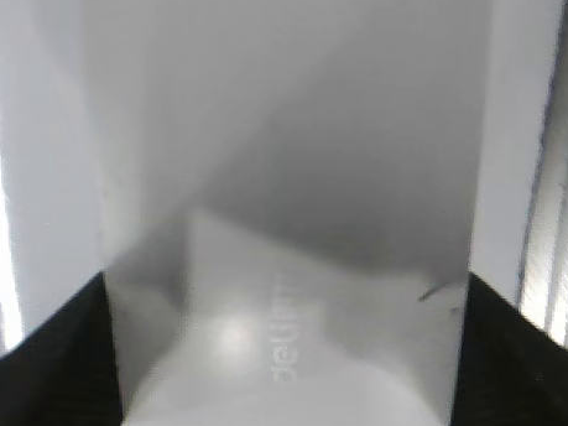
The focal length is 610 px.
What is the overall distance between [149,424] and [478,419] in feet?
0.194

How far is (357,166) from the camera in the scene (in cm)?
9.6

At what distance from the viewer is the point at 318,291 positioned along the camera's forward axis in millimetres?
103

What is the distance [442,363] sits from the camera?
0.362 ft

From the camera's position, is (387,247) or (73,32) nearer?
(387,247)

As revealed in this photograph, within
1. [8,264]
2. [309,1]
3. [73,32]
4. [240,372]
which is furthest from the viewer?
[8,264]

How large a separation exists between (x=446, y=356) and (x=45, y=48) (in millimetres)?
170

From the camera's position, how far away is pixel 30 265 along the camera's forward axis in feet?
0.786

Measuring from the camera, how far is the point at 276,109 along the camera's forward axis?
3.65 inches

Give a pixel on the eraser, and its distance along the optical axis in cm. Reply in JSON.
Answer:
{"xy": [287, 155], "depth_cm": 9.5}

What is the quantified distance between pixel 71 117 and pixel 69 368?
14.7 cm

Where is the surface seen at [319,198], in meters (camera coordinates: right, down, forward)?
(0.006, -0.002, 0.097)

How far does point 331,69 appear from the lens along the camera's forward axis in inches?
3.59

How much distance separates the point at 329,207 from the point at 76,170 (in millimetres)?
151

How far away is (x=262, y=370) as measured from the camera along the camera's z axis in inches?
4.33

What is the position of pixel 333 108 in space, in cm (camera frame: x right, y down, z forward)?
(0.8, -1.6, 9.3)

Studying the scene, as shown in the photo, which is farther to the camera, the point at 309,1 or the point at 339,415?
the point at 339,415

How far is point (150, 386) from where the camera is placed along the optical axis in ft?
0.370
